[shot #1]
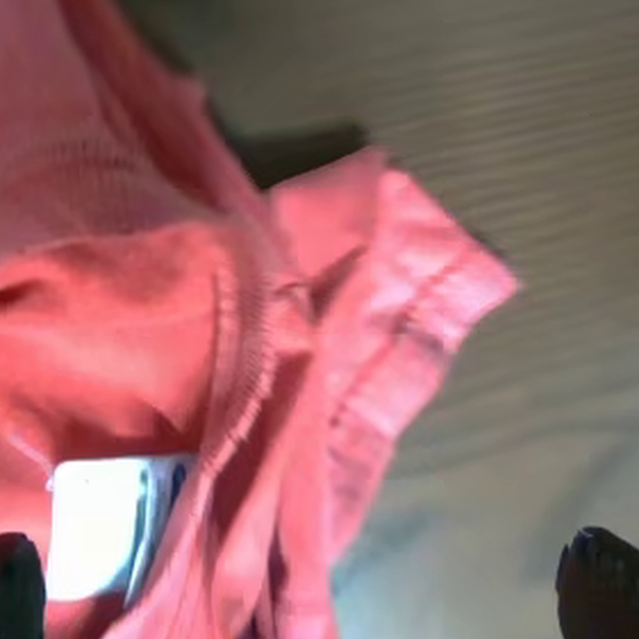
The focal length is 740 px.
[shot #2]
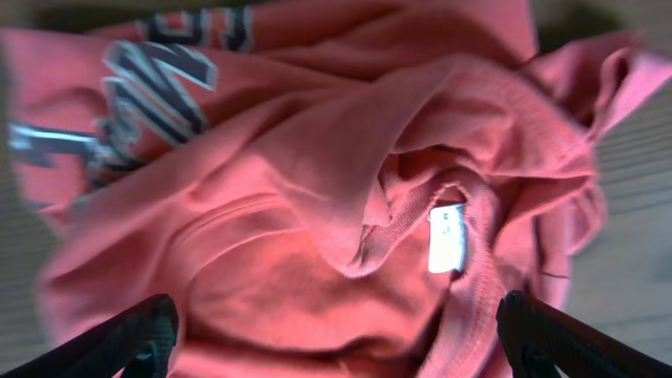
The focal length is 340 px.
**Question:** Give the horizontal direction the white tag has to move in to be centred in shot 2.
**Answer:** left

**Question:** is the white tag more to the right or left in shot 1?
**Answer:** left

